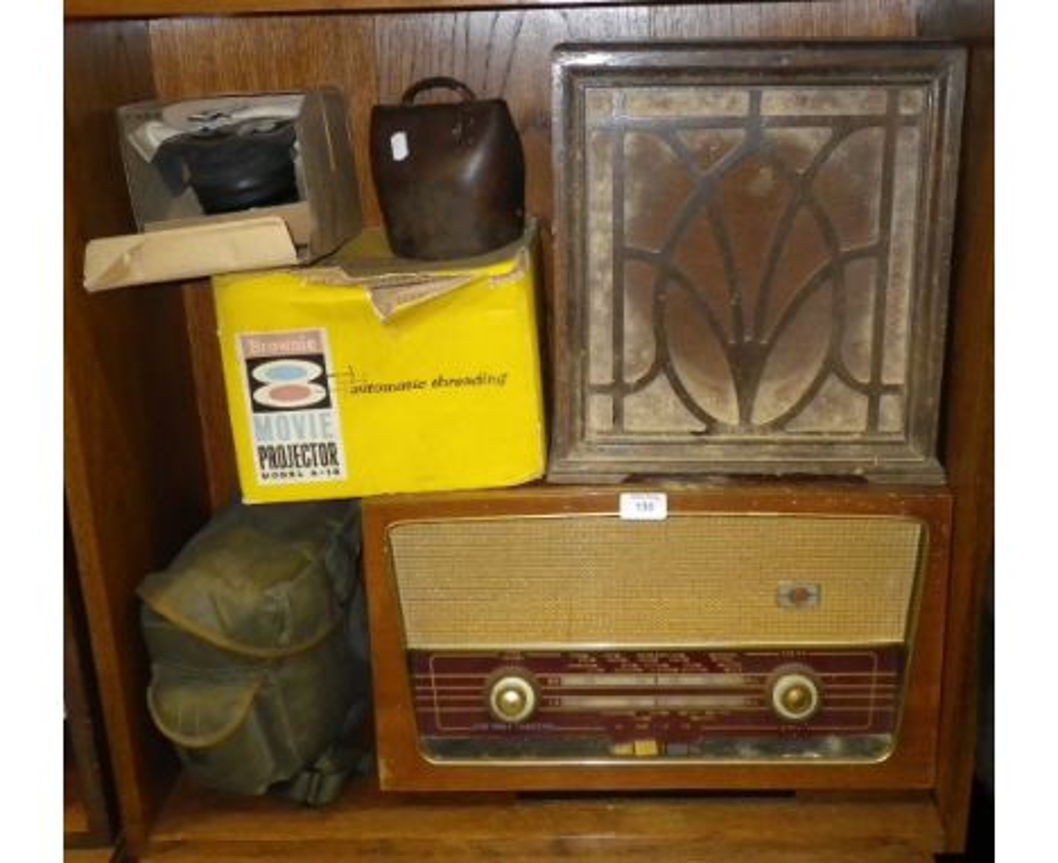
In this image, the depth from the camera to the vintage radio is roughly 1.56m.
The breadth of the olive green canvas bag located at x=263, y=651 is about 0.20m.
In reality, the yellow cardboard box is 0.28m wide.
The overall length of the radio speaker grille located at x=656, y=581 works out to 0.47m.
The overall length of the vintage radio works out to 0.53m.
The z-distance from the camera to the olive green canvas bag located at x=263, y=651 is 1.54m.
